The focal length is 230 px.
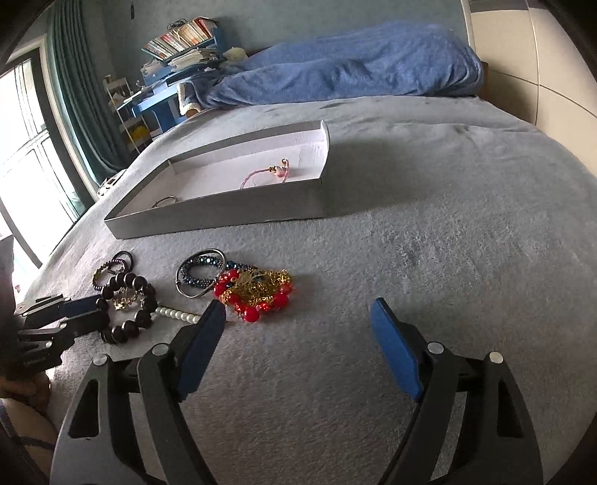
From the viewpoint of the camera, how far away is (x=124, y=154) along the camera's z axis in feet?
5.10

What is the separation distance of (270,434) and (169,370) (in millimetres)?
59

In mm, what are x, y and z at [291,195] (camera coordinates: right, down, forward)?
(-3, -39, 178)

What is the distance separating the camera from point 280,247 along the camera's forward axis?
6.95 inches

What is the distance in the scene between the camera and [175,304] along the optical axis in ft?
0.50

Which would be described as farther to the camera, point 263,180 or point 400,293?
point 263,180

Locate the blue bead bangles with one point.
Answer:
[202, 272]

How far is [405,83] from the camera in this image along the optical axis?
637 mm

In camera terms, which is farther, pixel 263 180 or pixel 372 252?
pixel 263 180

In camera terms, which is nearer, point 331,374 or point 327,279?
point 331,374

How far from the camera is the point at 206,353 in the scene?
0.274 ft

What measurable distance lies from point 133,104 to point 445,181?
199.8cm

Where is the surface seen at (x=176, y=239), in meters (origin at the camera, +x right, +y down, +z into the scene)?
(-0.125, -0.006, 0.218)

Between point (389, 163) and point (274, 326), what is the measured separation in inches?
8.78

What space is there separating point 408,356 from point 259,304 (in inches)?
3.45

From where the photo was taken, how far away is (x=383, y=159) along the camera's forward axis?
25.7 centimetres

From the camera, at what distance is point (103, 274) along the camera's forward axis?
208 mm

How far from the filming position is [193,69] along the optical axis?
3.218ft
